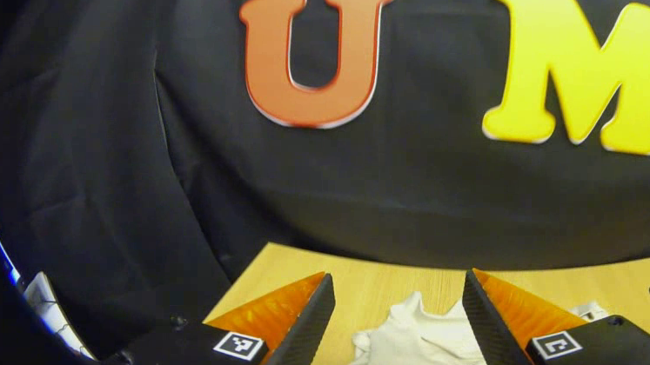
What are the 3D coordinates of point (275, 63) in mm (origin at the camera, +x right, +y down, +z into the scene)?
(-82, -191, 371)

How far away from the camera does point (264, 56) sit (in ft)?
1.22

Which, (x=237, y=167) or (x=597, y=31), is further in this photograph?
(x=237, y=167)

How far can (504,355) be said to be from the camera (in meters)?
0.07

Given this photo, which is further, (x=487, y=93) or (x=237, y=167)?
(x=237, y=167)

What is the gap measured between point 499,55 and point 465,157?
15.9 centimetres

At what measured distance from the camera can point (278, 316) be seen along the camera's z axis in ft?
0.35

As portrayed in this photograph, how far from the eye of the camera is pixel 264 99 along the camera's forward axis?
1.323 feet

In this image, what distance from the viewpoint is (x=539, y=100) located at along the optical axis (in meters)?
0.25

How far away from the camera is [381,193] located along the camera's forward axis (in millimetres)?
393

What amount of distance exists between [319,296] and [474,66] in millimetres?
318

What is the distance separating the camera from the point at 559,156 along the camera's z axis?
278 mm

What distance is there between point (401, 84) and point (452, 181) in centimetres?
16.0

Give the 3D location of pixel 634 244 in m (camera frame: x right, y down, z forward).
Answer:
(0.556, 0.156, 0.261)

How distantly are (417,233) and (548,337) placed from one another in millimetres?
350

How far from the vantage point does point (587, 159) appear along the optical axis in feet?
0.85

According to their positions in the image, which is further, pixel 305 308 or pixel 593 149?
pixel 593 149

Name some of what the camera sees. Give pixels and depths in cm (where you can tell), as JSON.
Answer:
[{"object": "cloth wall", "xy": [415, 194], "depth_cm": 37.0}, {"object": "table", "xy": [390, 282]}, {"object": "garment", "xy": [424, 354]}]
